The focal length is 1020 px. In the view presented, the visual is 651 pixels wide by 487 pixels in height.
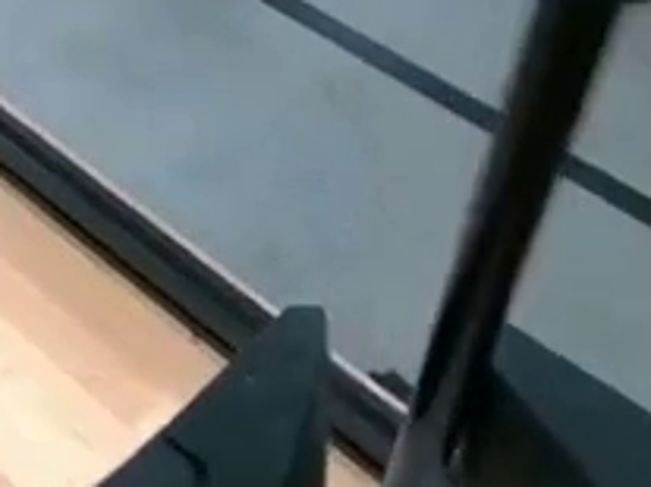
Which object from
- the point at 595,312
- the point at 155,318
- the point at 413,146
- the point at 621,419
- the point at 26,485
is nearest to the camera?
the point at 621,419

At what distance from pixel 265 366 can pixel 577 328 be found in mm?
1565

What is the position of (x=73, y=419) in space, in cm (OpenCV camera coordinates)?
(-10.0, 6.9, 40.6)

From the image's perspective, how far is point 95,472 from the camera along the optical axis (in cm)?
39.2

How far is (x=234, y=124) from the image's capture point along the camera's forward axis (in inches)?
71.50

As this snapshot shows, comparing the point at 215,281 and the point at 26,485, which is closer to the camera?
the point at 26,485

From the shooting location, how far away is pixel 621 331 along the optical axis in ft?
5.27

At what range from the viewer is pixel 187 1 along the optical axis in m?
2.06

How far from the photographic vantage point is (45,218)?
47.5cm

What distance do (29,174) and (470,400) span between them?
0.41 meters

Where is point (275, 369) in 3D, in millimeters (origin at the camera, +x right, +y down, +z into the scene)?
(-4, 11, 88)

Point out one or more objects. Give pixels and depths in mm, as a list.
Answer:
- candle holder (473,300): 89 mm

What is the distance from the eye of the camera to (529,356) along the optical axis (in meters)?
0.09

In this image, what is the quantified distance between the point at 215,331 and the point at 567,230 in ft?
4.56

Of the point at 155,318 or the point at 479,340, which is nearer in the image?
the point at 479,340

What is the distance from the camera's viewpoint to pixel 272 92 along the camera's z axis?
189.4 cm

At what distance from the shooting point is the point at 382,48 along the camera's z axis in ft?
6.68

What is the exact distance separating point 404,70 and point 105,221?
1585 mm
